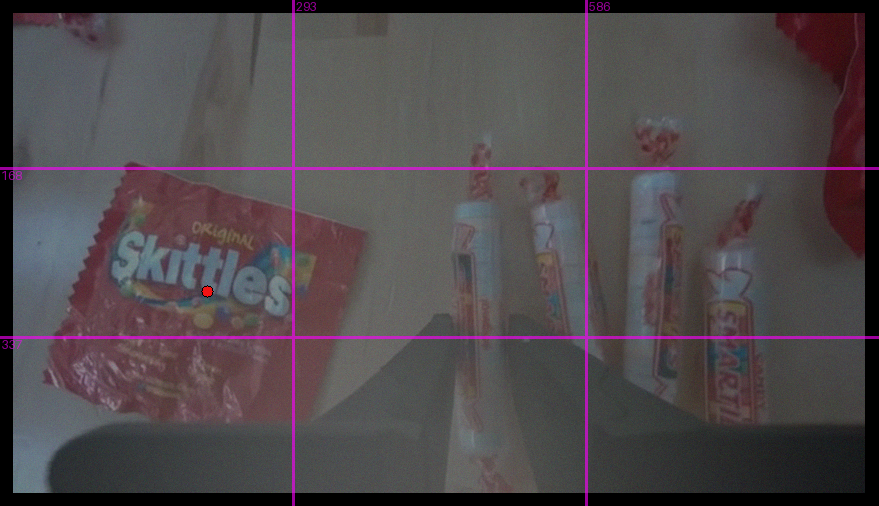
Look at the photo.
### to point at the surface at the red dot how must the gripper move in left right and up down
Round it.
left 8cm and up 0cm

